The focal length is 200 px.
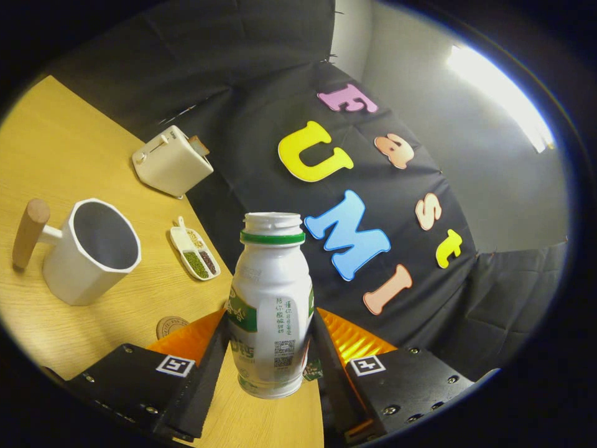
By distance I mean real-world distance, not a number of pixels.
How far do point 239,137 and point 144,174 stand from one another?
0.543 metres

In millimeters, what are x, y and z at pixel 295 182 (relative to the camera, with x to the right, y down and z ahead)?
(-11, -196, 827)

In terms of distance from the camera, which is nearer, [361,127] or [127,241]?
[127,241]

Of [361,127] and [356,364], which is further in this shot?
[361,127]

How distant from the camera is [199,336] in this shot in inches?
3.48

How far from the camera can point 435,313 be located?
812 millimetres

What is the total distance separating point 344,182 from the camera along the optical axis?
0.844m

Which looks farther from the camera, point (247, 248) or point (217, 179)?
point (217, 179)

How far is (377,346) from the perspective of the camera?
0.084 m

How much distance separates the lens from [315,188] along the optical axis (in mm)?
832

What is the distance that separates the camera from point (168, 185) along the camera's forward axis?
480 millimetres

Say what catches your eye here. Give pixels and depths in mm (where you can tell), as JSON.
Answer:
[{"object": "cup", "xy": [90, 251]}, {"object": "bottle", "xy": [271, 311], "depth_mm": 102}]

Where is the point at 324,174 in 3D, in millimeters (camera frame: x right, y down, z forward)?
(116, -240, 840)

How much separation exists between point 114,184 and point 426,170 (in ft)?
4.070

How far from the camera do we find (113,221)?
13.9cm

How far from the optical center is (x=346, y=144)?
859mm

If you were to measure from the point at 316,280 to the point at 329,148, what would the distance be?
65.2 cm

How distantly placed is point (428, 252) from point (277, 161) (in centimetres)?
86.4
